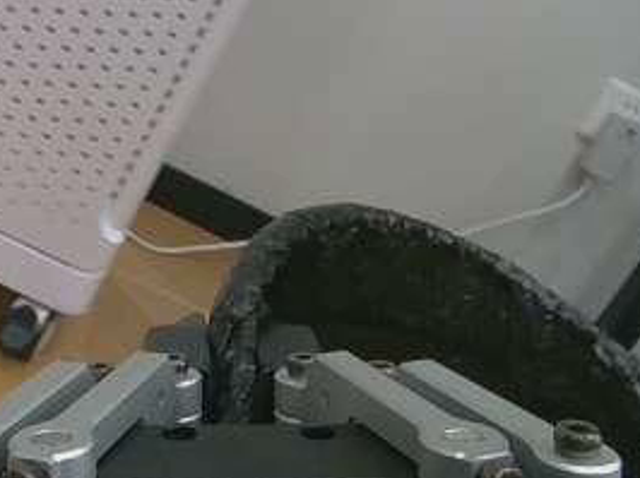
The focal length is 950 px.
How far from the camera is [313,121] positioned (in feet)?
4.131

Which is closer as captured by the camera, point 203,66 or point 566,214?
point 203,66

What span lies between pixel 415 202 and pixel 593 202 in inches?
9.39

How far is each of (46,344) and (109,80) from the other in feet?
0.882

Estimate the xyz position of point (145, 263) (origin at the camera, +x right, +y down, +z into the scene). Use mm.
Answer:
(-205, 29, 1108)

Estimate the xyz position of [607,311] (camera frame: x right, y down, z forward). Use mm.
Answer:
(361, 88, 1300)

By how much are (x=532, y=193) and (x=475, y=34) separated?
236 mm

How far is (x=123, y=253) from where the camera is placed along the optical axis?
109.9 cm

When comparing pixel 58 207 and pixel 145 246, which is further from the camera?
pixel 145 246

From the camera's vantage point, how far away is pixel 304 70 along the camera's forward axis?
1230mm

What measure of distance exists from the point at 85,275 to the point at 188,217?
19.75 inches

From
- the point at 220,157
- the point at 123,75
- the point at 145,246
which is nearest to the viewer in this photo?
the point at 123,75

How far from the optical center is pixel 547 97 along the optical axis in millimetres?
1278

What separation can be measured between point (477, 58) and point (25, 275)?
701 millimetres

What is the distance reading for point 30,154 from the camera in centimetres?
73.7

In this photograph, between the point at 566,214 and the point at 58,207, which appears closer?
the point at 58,207

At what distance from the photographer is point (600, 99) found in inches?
50.65

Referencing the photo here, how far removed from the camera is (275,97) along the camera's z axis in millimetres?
1240

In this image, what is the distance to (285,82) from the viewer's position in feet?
4.048

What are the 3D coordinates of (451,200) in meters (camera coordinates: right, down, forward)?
(0.172, -0.054, 1.323)

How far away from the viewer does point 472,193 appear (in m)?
1.323

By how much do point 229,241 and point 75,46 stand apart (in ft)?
1.982

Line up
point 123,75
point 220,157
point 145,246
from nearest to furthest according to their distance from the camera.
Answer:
1. point 123,75
2. point 145,246
3. point 220,157
